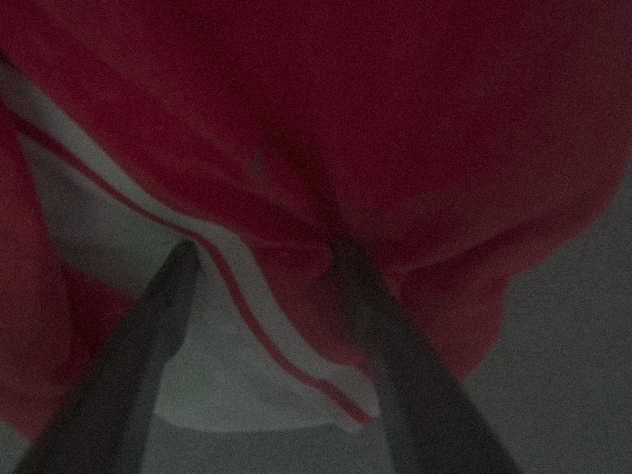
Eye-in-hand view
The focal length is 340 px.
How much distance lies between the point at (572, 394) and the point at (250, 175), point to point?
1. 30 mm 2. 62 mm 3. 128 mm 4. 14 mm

3

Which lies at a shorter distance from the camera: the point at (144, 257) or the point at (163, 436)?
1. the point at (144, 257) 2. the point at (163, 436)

1

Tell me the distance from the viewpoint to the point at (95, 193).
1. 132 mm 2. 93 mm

2

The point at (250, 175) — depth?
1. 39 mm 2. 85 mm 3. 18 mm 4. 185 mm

2

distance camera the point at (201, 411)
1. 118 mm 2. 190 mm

1

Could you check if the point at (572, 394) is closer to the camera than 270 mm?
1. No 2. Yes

2

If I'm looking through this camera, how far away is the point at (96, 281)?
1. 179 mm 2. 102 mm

2

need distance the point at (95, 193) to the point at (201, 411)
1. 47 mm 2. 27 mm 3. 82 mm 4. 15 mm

3

